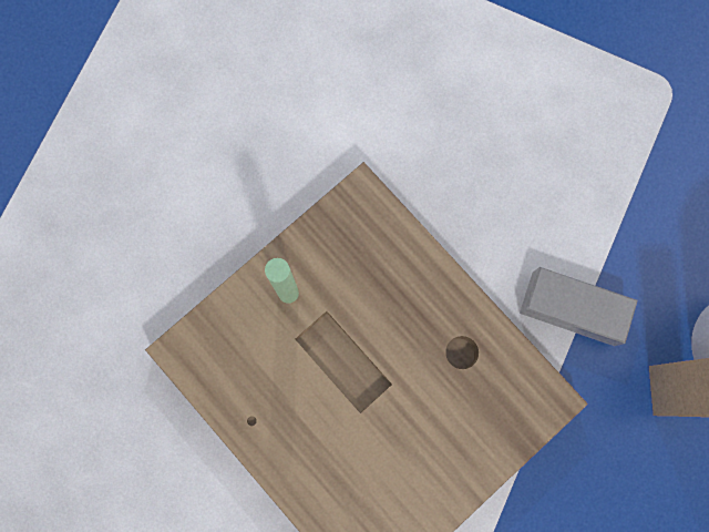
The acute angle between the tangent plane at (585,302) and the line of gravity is 90°.
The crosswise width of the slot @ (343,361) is 2 cm.
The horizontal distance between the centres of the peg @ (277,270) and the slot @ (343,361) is 4 cm.
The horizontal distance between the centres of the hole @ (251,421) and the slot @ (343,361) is 5 cm.
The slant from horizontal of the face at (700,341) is 87°.
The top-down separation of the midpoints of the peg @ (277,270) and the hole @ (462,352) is 9 cm.
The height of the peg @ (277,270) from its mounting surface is 7 cm.
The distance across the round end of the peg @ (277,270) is 1 cm.
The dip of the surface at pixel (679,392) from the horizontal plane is 90°.
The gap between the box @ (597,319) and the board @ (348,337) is 1 cm.
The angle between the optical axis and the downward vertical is 10°.
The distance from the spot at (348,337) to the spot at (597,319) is 12 cm.
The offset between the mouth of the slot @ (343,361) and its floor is 1 cm.
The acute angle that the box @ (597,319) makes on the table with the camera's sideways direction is 19°.
